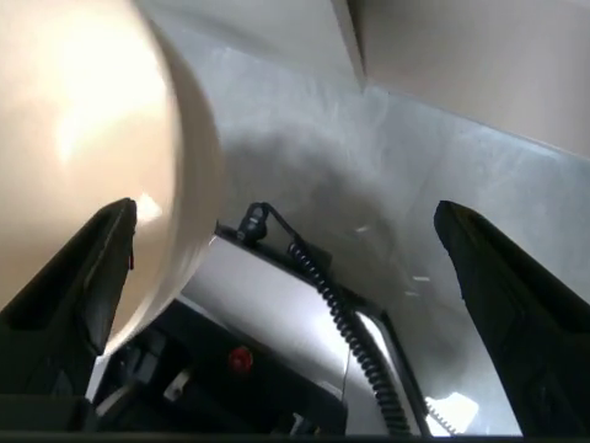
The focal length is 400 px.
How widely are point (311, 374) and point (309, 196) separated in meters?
0.321

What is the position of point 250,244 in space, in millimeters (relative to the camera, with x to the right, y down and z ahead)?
(-52, 26, 462)

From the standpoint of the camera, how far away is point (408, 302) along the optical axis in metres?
0.646

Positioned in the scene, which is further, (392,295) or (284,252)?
(392,295)

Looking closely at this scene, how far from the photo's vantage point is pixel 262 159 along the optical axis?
27.32 inches

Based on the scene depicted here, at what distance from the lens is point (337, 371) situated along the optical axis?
0.422 meters

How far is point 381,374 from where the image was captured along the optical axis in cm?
40.5

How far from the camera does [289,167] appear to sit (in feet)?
2.240

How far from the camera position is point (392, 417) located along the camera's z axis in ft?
1.336

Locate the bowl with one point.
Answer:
(39, 147)

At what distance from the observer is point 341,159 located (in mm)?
659

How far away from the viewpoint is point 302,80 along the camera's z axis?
66.6 centimetres

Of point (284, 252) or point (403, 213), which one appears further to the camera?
point (403, 213)

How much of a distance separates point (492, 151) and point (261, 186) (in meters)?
0.358

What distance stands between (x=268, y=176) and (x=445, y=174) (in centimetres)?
28.0

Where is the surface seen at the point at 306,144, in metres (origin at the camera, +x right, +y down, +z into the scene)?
(0.018, -0.128, 0.671)

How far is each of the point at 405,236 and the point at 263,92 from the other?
0.334m
